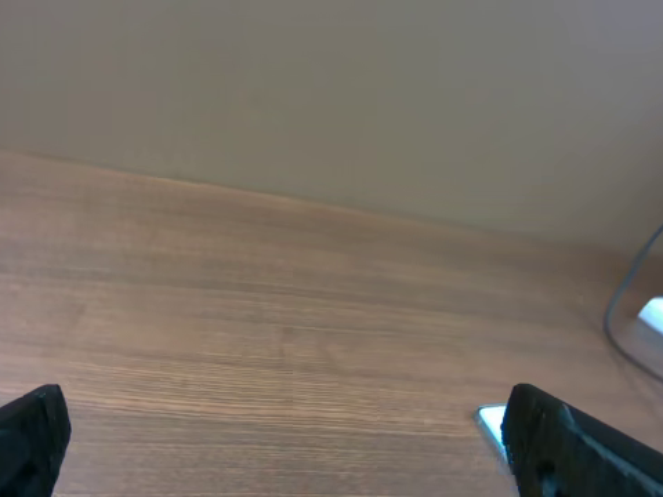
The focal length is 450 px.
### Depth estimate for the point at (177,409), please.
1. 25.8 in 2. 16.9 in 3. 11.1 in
3

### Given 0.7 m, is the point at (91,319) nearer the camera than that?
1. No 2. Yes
2

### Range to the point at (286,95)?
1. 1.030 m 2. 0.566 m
2

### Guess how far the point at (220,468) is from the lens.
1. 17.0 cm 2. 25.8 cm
2

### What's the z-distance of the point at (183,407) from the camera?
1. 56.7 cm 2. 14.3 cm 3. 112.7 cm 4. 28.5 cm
4

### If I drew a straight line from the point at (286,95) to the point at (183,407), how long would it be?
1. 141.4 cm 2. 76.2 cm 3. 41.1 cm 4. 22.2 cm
3

